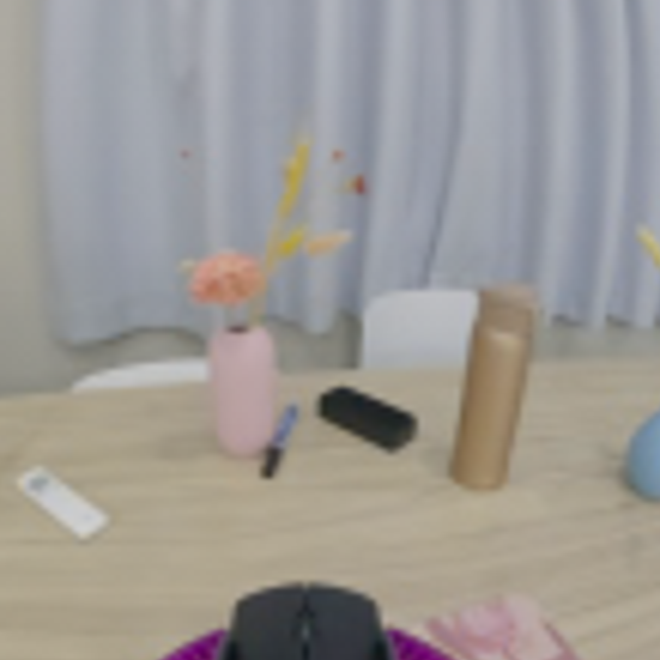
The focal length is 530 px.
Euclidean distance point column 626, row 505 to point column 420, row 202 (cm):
81.7
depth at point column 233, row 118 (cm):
91.4
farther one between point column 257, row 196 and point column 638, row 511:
point column 257, row 196
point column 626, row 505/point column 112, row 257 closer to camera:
point column 626, row 505
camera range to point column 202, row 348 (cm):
120.7
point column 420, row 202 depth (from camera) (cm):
116.1
